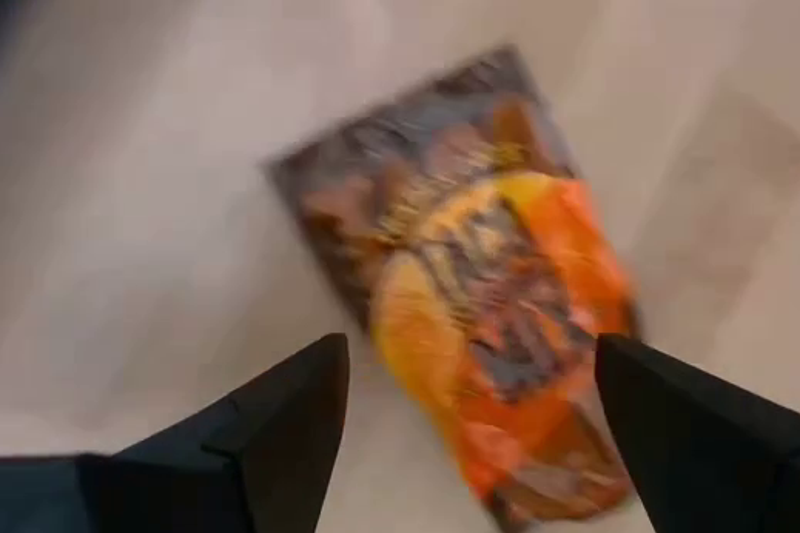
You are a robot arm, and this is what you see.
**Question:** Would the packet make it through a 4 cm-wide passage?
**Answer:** No

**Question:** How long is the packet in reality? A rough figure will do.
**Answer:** 12 cm

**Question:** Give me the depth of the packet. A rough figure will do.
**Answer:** 14 cm

